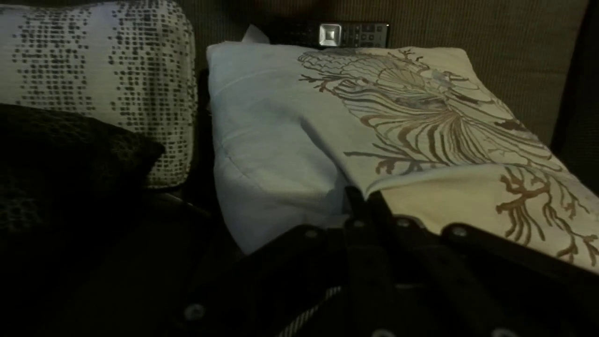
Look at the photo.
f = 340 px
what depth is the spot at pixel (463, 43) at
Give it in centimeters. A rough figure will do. About 58cm
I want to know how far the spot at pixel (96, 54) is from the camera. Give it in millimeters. About 462mm
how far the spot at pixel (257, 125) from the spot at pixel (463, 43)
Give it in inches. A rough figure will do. About 21in
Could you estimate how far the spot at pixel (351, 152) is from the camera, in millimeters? About 177mm
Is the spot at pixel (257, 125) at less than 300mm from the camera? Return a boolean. True
